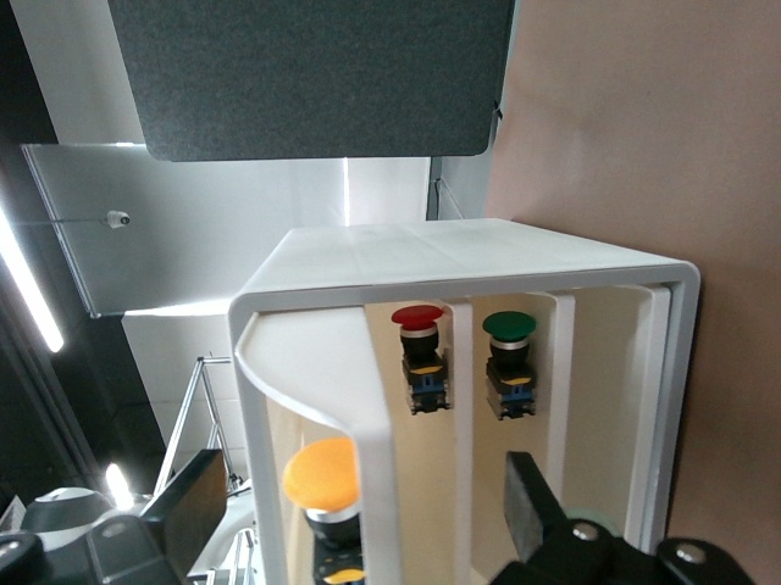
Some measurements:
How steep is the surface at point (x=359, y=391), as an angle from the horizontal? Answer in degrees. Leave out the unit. 87
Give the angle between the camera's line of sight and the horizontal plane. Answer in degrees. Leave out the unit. 7
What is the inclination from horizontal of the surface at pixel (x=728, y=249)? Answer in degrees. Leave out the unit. 0
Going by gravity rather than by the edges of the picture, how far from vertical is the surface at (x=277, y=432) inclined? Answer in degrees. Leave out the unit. 75
